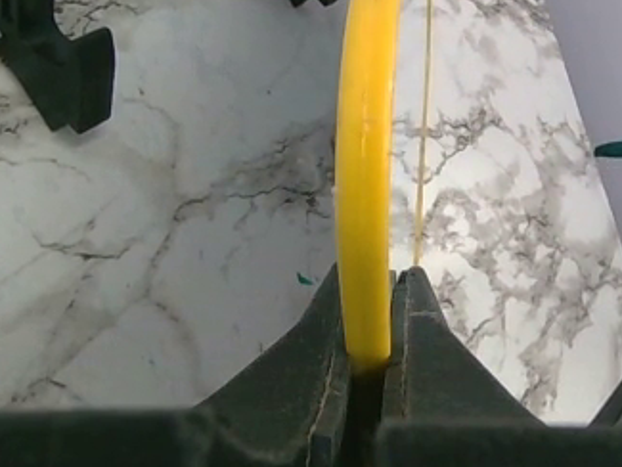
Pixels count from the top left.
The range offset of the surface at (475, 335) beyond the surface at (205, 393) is 0.13 m.
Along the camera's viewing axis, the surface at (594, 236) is 0.55 m out.
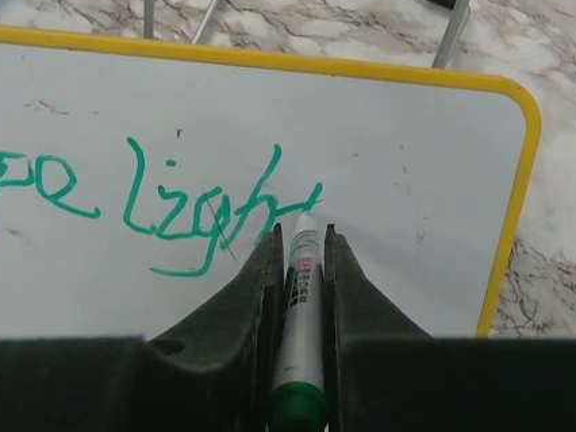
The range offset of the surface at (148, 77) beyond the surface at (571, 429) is 0.17 m.
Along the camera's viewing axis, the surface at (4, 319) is 0.24 m out.
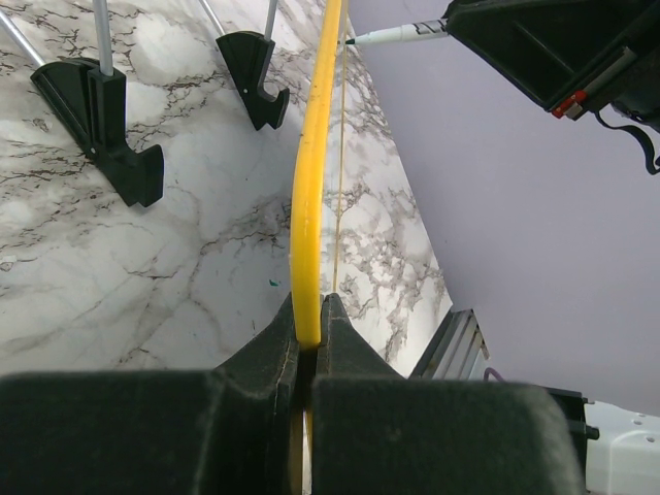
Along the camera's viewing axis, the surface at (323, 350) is 0.09 m out.
